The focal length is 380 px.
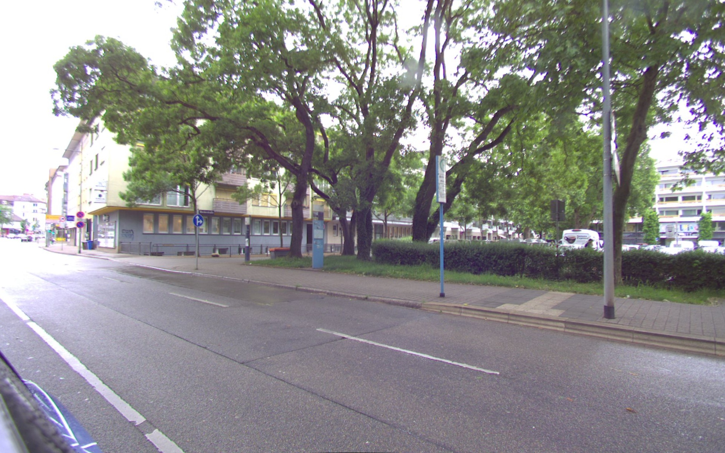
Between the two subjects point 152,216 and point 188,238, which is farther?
point 188,238

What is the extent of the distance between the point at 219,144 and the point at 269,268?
7.49 metres

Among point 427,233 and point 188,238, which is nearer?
point 427,233

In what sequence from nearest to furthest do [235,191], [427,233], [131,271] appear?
[131,271] < [427,233] < [235,191]

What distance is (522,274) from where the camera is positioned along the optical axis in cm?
1351

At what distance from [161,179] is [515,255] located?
22.0 meters

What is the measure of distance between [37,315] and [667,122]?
71.8 feet

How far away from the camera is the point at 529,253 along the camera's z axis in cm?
1326

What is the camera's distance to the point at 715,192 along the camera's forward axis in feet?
250

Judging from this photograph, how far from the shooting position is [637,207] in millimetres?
49586

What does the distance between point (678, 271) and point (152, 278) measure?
17.4 m

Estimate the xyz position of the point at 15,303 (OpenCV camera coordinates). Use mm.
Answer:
(-7465, 1661, 8242)

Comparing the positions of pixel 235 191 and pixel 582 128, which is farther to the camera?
pixel 235 191

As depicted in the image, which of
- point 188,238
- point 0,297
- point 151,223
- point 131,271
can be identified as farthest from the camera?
point 188,238

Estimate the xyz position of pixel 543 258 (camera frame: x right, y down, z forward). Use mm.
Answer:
(6401, 1091, 12909)

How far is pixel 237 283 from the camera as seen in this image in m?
13.3

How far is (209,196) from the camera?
122ft

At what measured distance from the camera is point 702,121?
11685 mm

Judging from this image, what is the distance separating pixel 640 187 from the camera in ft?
152

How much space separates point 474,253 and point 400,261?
3517mm

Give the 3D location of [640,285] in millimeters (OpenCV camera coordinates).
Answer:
(8497, 1763, 11289)

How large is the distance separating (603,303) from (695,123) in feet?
28.7

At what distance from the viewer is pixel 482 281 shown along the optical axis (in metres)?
11.4
